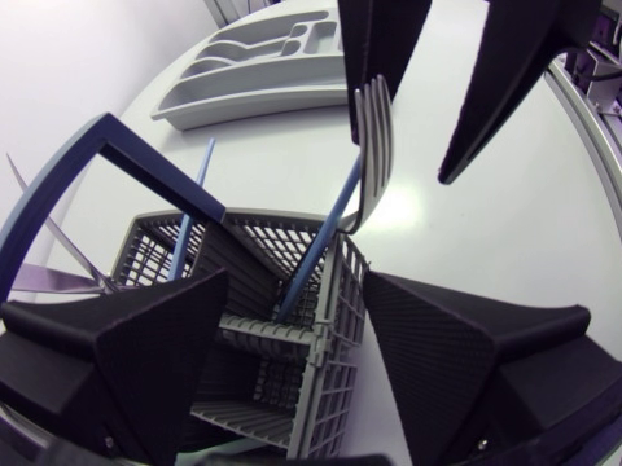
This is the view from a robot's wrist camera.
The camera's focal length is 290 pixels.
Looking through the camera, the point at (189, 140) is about 41.5 centimeters away.
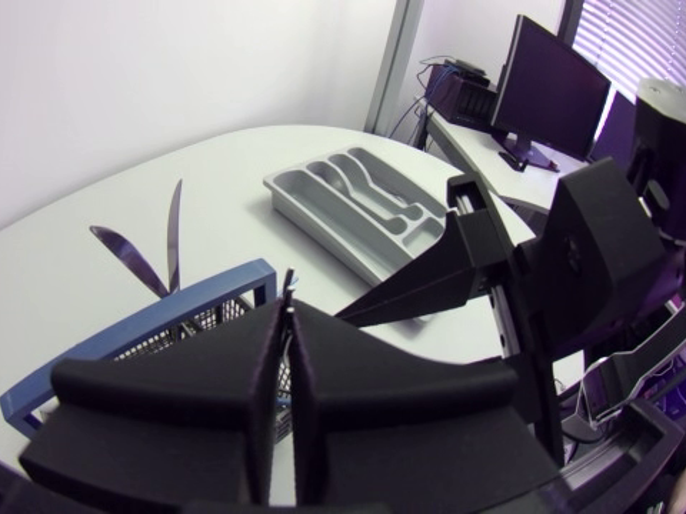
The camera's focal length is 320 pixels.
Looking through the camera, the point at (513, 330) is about 12.8 centimeters away.
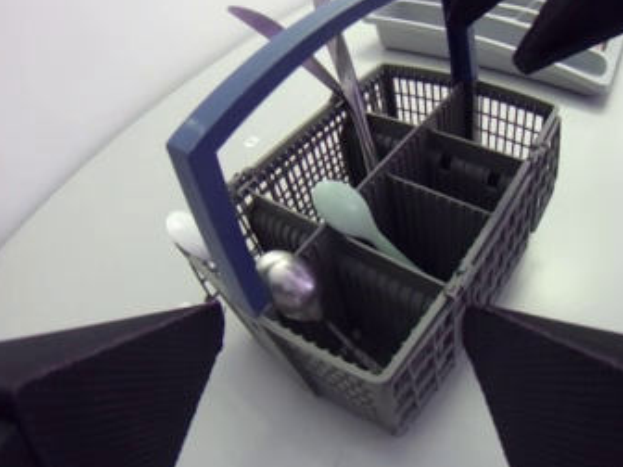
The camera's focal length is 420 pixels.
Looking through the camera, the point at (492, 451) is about 22.0 centimeters away.
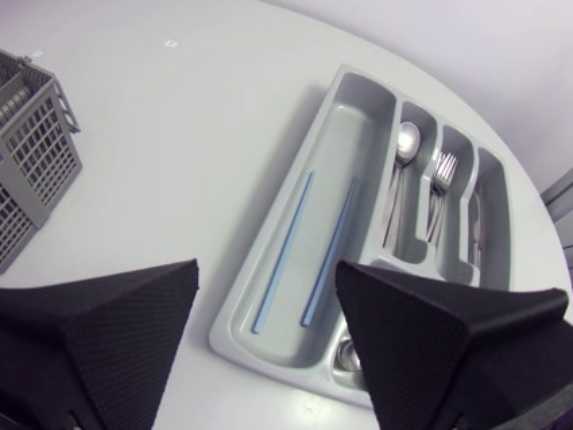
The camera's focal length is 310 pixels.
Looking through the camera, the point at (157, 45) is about 38.0 centimeters away.
